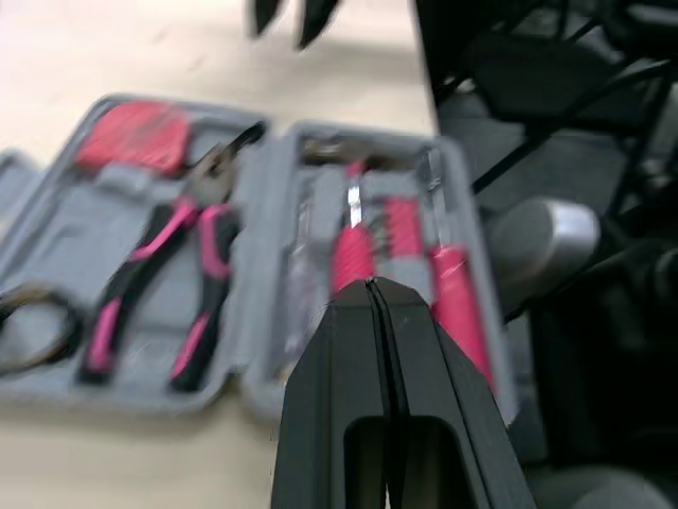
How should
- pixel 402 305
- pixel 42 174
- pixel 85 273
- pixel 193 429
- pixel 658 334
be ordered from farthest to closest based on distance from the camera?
pixel 658 334
pixel 42 174
pixel 85 273
pixel 193 429
pixel 402 305

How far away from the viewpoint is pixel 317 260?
0.20m

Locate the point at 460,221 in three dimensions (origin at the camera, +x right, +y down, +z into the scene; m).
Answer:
(0.067, -0.018, 0.231)

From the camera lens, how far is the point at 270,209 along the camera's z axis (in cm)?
21.8

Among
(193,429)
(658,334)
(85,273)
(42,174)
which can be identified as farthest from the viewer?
(658,334)

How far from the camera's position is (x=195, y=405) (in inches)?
6.37

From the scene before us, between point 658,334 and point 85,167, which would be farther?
point 658,334

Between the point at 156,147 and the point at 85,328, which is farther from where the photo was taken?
the point at 156,147

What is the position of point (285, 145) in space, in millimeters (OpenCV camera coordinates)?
(-32, -65, 250)

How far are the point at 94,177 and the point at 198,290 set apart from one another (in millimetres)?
93

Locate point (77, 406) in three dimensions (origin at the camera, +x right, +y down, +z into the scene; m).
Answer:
(-0.100, 0.058, 0.158)

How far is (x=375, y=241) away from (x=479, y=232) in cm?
5.8

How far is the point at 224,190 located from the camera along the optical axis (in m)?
0.22

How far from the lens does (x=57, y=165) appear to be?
22.6 cm

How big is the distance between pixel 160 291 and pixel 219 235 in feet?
0.12

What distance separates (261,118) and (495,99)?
71.1cm

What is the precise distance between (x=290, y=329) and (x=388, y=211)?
8.8 centimetres

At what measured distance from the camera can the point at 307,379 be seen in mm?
66

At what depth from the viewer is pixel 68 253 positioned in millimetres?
191

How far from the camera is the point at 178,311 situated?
7.16 inches

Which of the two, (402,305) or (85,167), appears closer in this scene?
(402,305)

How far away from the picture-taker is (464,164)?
10.45 inches

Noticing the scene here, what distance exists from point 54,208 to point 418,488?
222 millimetres
